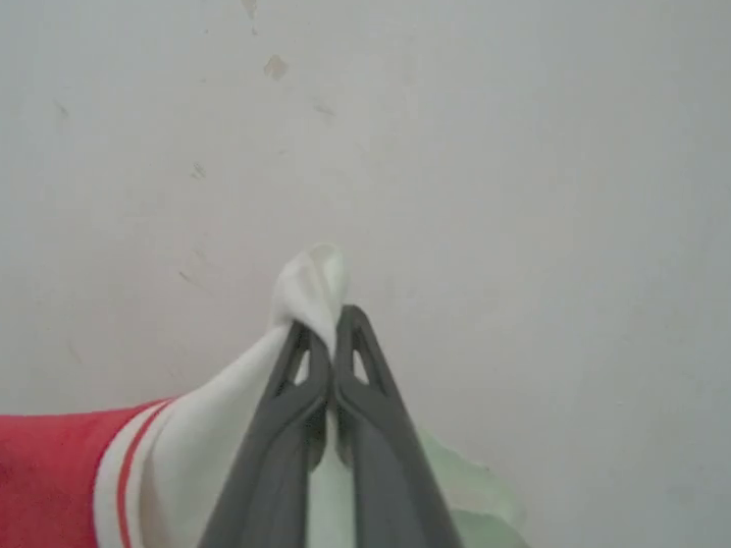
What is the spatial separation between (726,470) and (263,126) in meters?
0.456

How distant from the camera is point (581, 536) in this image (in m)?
0.451

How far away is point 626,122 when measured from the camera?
0.352m

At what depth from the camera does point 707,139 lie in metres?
0.350

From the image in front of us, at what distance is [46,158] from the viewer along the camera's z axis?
1.293 feet

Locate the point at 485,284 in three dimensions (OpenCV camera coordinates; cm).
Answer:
(9.1, 0.8, 39.4)

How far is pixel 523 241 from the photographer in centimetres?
38.2

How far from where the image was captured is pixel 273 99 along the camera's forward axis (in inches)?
14.44

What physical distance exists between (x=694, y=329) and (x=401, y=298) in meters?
0.219

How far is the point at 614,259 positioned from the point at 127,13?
15.88 inches

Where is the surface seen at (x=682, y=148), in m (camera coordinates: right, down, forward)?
(0.216, -0.086, 0.353)

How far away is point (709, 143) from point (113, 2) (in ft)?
1.432

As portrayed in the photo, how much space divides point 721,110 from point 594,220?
106 mm

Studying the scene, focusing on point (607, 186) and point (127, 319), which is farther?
point (127, 319)

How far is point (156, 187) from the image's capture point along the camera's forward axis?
1.292ft

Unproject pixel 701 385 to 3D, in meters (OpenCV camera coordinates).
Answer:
(0.257, 0.086, 0.401)

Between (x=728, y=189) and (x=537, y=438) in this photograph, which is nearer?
(x=728, y=189)

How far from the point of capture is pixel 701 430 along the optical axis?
0.412 metres

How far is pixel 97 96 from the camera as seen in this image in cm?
37.6

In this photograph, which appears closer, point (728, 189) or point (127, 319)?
point (728, 189)

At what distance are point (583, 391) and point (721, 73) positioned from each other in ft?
0.807
